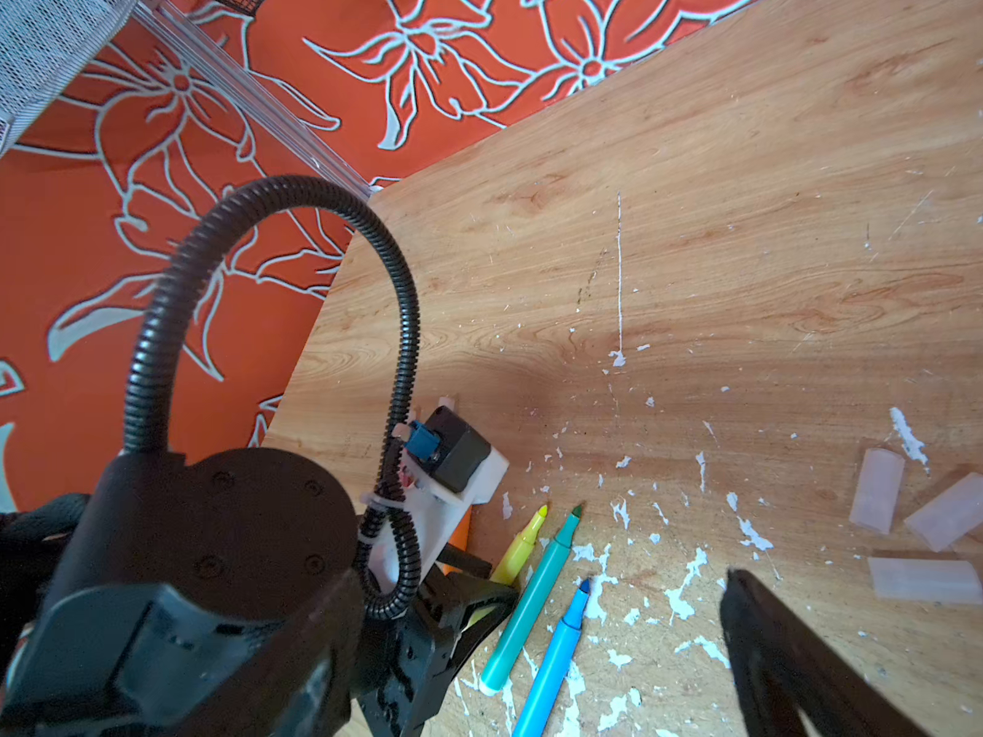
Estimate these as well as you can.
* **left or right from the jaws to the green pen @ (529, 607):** left
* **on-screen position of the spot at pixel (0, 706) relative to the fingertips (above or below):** below
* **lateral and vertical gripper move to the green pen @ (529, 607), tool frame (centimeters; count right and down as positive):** (-1.1, 17.3)
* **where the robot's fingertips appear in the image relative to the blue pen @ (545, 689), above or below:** above
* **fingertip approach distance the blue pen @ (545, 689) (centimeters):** 7.6
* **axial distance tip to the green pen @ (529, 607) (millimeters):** 115
